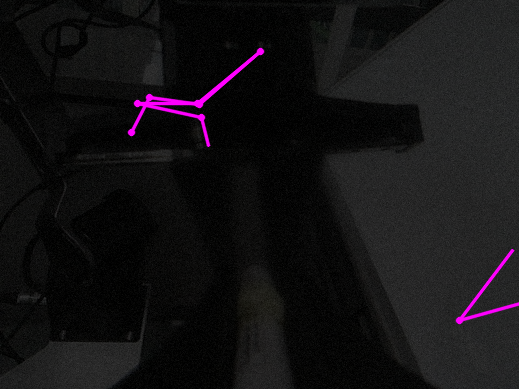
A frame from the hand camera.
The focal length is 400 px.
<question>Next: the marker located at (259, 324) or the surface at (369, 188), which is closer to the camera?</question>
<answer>the marker located at (259, 324)</answer>
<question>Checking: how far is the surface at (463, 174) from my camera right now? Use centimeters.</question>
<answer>about 45.8 centimetres</answer>
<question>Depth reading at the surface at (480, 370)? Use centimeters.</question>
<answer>about 31.9 centimetres</answer>
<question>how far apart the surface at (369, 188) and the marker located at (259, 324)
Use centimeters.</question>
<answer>about 48.7 centimetres</answer>
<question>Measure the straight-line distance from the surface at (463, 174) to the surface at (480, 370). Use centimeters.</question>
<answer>about 22.0 centimetres</answer>
